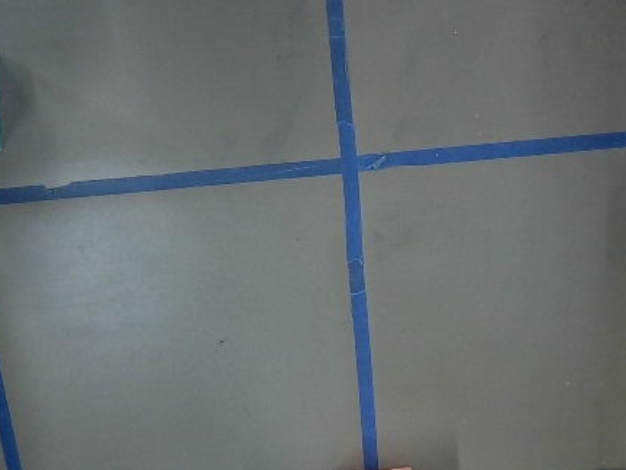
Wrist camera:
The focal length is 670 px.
Input: Depth of pixel (2,267) from the viewer?
Options: 35.9 inches | 8.1 inches | 17.1 inches | 75.6 inches
Output: 17.1 inches
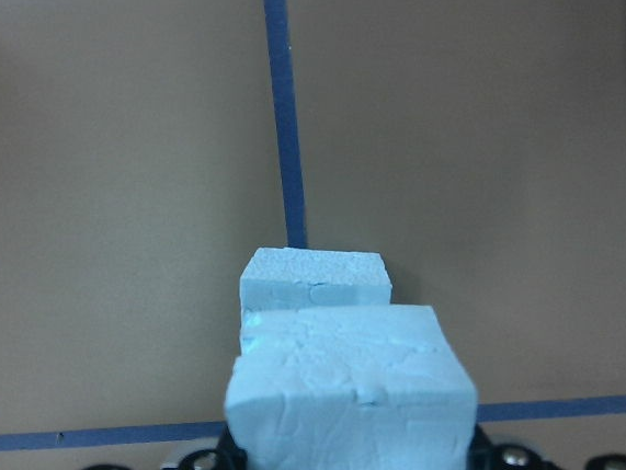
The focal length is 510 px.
Input: Depth of pixel (537,135) from the viewer?
Options: 9.1 inches | 47.1 inches | 27.2 inches | 15.7 inches
Output: 9.1 inches
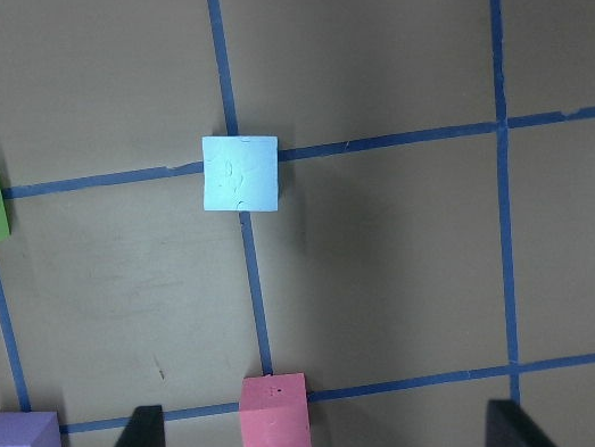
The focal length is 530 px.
Input: Depth of pixel (431,385) from the viewer?
Options: 20.4 inches | 41.6 inches | 172.9 inches | 84.8 inches
Output: 20.4 inches
